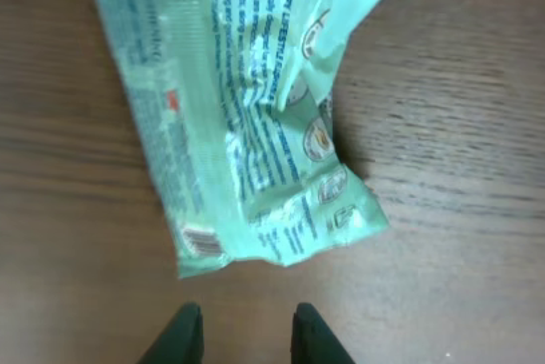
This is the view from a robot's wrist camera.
### Along the hand's up/down axis, how far is the teal plastic packet from the gripper's pointing line, in centimetres? Tell me briefly.
Roughly 6.3cm up.

### How far does the TCP still need to travel forward to reach the level of the teal plastic packet, in centimetres? Tell me briefly.
Roughly 4.2cm ahead of the tips.

